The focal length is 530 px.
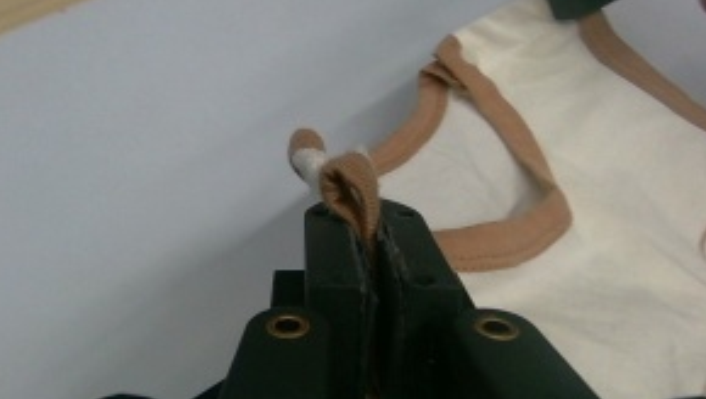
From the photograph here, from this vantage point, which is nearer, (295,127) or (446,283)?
(446,283)

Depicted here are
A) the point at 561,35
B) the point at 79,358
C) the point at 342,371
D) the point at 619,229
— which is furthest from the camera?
the point at 561,35

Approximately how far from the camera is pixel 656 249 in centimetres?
21.0

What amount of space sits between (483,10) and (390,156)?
182mm

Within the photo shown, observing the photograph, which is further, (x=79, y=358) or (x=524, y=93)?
(x=524, y=93)

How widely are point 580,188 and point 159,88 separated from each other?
0.200 meters

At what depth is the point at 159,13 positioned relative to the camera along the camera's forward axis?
0.295 metres

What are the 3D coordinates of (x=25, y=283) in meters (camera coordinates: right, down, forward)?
(-0.127, 0.033, 0.195)

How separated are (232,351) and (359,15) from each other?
0.692 feet

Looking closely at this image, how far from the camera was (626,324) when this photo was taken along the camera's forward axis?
0.185 m

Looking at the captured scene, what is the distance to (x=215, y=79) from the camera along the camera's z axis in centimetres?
27.1

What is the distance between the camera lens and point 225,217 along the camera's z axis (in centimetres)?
22.4

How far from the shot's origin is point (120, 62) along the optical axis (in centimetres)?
26.9

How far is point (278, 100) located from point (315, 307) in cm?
20.5

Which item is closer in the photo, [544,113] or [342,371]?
[342,371]

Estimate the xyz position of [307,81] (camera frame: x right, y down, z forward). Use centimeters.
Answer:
(-2.4, -6.2, 27.8)

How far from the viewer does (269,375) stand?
2.37 inches

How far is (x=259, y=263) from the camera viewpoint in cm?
21.4

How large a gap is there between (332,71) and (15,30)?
0.567ft

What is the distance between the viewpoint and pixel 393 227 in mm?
94

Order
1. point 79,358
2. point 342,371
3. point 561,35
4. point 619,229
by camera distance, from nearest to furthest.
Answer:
point 342,371, point 79,358, point 619,229, point 561,35

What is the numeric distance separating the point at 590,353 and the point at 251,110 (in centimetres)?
18.0

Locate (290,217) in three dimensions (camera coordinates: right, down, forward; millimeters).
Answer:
(-27, 8, 229)
